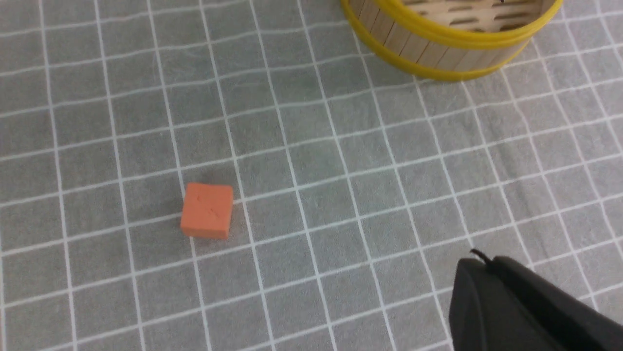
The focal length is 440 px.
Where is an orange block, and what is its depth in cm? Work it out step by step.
Location: (208, 200)
Edge pixels: (183, 208), (231, 213)
Size in pixels = √((231 - 183)² + (213 - 208)²) = 48 px
Physical size ≈ 3.7 cm
Distance = focal length · physical size / size in pixels = 440 · 3.7 / 48 = 33.9 cm
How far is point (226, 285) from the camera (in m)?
0.362
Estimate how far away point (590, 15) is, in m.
0.530
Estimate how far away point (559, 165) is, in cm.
45.2
